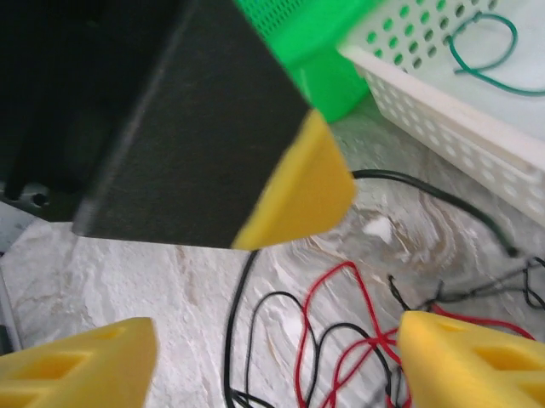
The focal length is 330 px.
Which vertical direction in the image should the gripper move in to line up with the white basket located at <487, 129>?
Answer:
Up
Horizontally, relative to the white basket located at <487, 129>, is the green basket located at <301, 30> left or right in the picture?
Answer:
Left
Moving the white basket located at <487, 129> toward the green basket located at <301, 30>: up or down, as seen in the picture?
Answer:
Up
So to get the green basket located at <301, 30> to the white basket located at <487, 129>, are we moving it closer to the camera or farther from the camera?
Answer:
Closer
